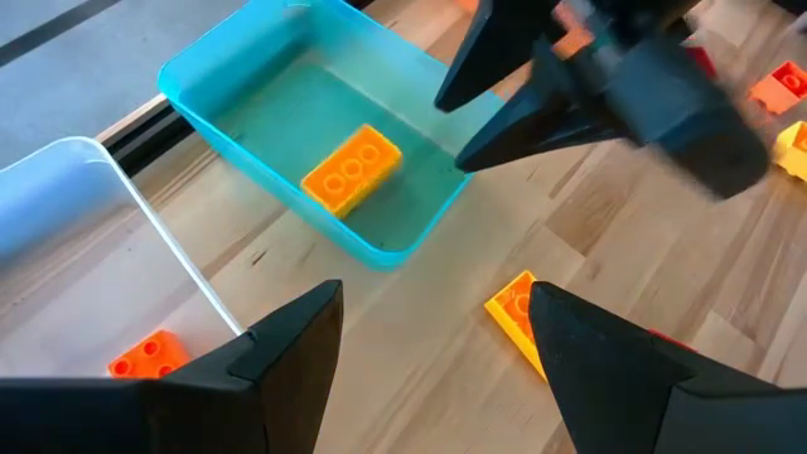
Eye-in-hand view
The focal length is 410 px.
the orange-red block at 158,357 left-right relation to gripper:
Left
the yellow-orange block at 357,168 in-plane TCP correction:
44 mm to the left and 1 mm up
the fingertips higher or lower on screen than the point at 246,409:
Higher
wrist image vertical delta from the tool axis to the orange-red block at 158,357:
84 mm down
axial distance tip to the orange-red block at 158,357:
86 mm
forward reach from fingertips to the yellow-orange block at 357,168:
177 mm
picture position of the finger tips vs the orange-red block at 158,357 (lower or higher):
Higher
